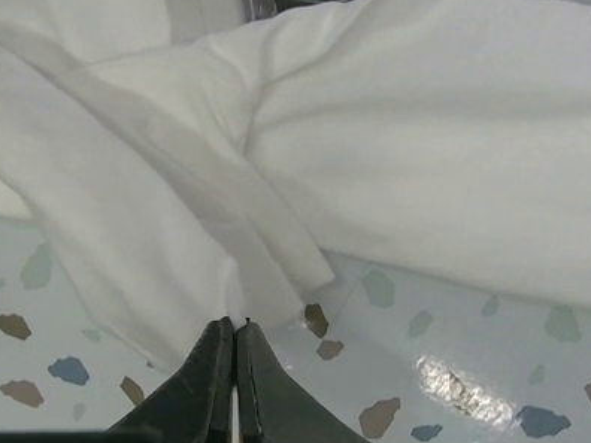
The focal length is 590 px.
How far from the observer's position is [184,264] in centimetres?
17.7

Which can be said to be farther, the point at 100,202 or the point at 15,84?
the point at 15,84

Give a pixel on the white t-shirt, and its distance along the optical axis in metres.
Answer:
(200, 196), 0.209 metres

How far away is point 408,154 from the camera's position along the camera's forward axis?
0.216m

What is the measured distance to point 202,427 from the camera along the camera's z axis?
7.8 cm

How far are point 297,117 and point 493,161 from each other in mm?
70

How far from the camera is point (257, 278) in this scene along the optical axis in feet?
0.675

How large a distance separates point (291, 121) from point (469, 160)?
6.4cm

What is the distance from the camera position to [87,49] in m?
0.224

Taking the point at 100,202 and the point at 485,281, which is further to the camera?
the point at 485,281

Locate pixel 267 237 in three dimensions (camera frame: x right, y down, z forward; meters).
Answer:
(-0.010, 0.006, 0.216)

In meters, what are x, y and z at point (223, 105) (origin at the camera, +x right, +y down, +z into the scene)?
(-0.026, -0.041, 0.210)

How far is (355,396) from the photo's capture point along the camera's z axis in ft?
0.755

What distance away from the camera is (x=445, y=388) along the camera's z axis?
22.6 centimetres

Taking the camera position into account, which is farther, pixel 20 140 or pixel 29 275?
pixel 29 275

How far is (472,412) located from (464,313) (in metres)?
0.039

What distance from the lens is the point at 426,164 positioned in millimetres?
216
